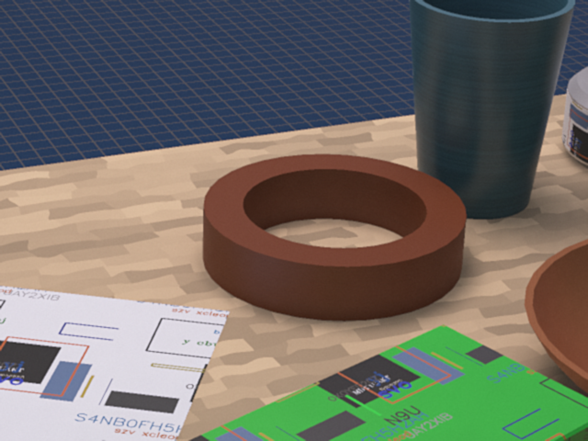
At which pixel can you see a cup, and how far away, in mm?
(485, 95), 751 mm

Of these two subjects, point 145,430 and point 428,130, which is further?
point 428,130

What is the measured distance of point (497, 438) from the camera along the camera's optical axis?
485 mm

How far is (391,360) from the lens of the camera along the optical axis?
20.53 inches

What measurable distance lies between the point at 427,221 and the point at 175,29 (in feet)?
7.858

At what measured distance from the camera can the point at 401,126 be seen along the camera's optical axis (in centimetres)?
87.7

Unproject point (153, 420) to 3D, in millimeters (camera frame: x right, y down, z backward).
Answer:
(-49, 70, -626)

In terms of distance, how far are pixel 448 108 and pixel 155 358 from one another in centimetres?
18.2

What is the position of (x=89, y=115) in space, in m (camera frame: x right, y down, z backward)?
(-0.312, -0.161, -2.722)

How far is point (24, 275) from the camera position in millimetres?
721

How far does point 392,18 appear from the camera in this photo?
317.6 cm

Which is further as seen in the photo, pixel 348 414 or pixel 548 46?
pixel 548 46

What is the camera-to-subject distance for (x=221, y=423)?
24.66 inches

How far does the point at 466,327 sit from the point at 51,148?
195.9 cm

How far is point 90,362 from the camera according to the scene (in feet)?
2.166

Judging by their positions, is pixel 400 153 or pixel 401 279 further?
pixel 400 153

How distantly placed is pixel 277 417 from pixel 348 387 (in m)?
0.026

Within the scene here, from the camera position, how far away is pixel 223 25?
10.212 ft
